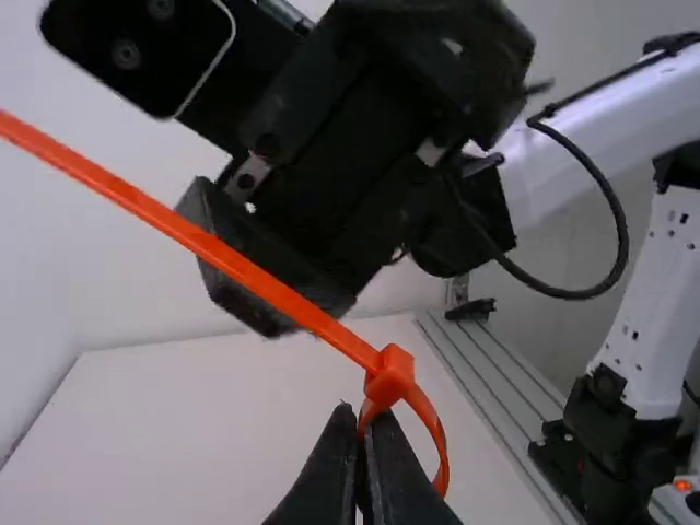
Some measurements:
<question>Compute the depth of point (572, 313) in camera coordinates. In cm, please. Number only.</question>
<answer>102.4</answer>
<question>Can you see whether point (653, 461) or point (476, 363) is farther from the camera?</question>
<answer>point (476, 363)</answer>
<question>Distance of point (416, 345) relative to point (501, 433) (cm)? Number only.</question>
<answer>27.4</answer>
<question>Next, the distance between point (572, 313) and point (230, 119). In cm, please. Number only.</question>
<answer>104.8</answer>
